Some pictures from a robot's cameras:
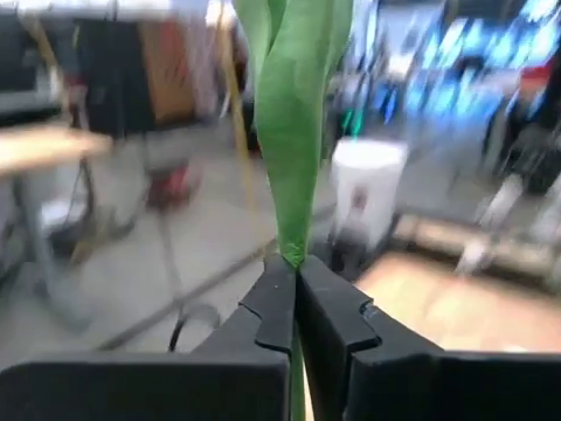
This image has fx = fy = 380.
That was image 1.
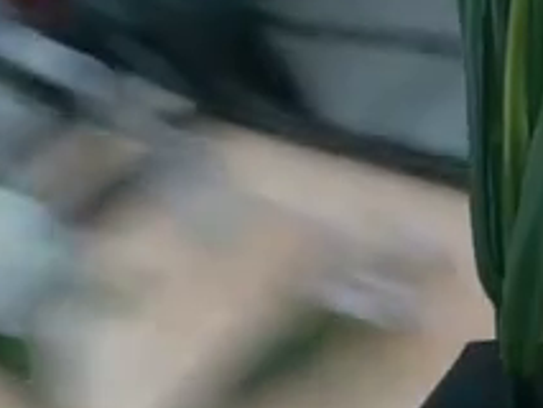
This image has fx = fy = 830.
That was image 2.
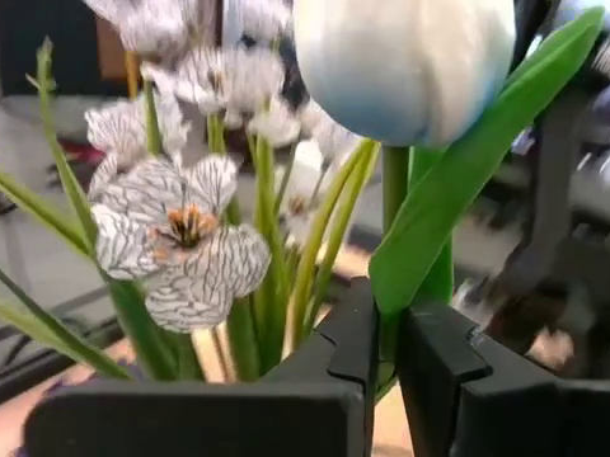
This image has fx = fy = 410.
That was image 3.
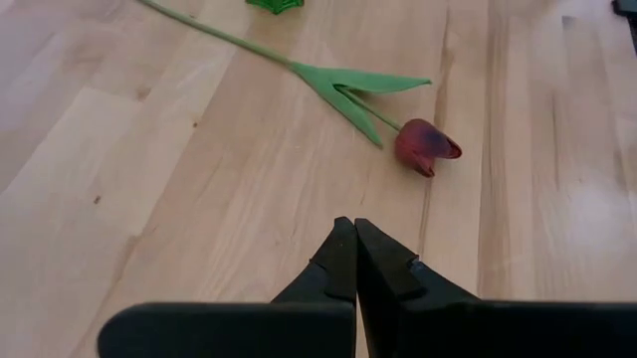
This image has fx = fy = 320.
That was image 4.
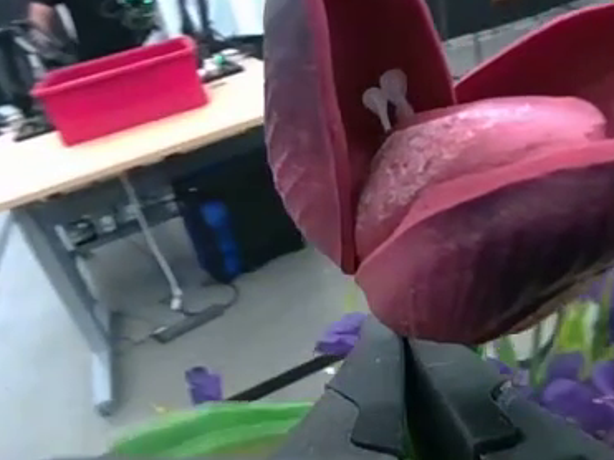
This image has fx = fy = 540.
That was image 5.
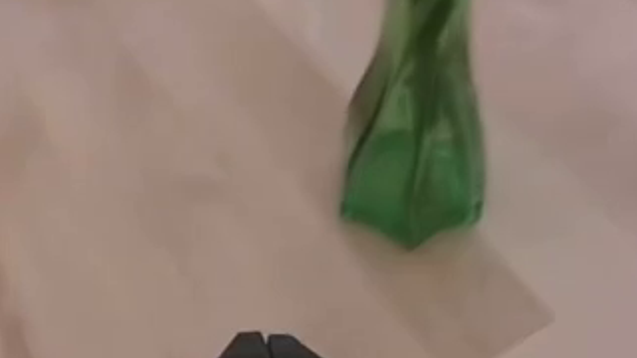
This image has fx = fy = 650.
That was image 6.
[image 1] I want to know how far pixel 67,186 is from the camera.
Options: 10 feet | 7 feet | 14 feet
10 feet
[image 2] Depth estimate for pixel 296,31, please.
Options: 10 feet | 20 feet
10 feet
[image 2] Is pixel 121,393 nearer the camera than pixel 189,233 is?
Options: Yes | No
Yes
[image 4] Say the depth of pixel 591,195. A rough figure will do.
1 foot
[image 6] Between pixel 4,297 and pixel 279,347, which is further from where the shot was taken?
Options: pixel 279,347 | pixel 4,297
pixel 4,297
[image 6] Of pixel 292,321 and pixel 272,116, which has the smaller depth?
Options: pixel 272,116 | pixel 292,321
pixel 292,321
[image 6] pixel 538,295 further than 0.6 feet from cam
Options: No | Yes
Yes
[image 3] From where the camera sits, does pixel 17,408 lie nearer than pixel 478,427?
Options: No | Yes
No
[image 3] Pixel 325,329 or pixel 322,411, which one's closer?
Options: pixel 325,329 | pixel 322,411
pixel 322,411
